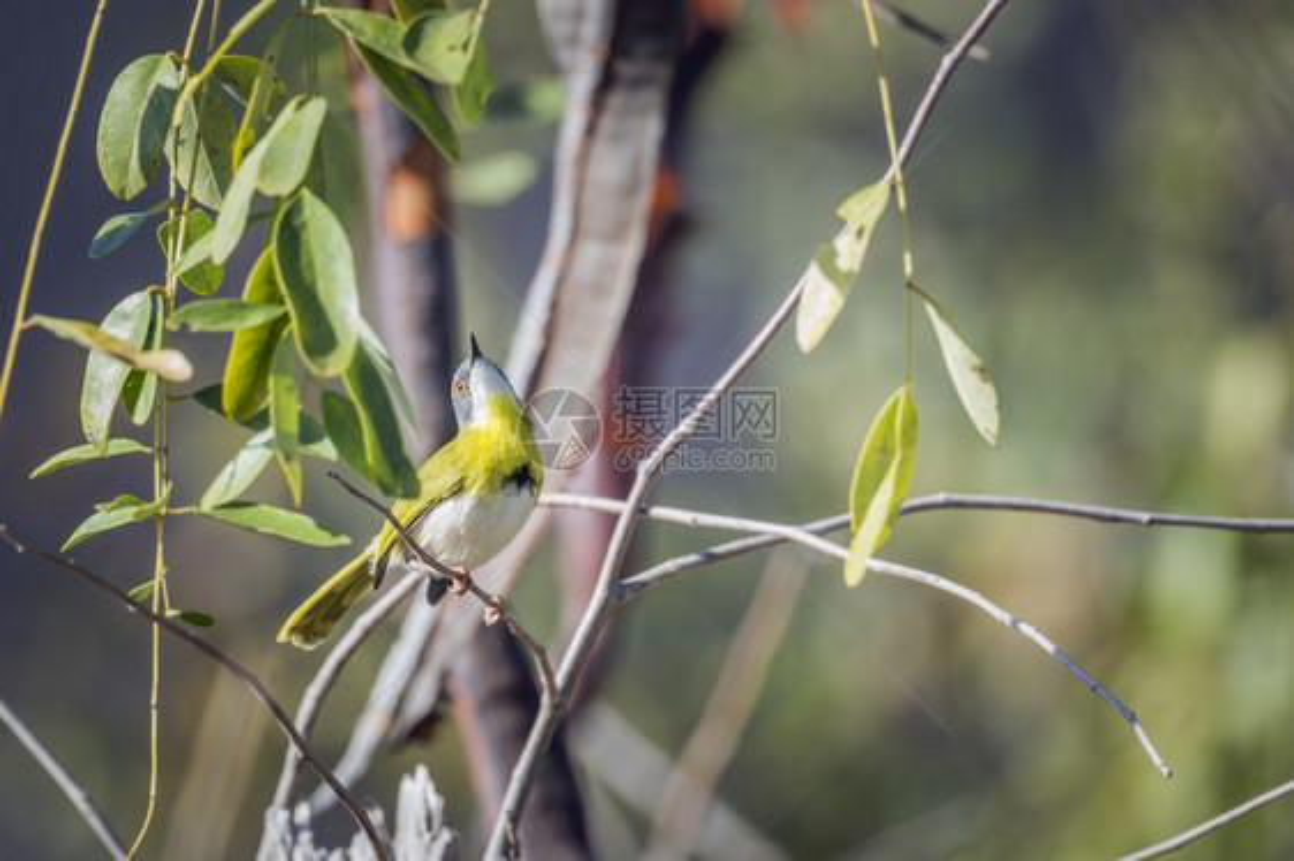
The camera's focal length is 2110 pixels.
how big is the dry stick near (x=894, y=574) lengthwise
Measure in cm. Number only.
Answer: 18.8
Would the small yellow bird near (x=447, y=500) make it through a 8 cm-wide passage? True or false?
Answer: true
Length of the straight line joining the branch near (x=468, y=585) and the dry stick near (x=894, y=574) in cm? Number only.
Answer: 12.6
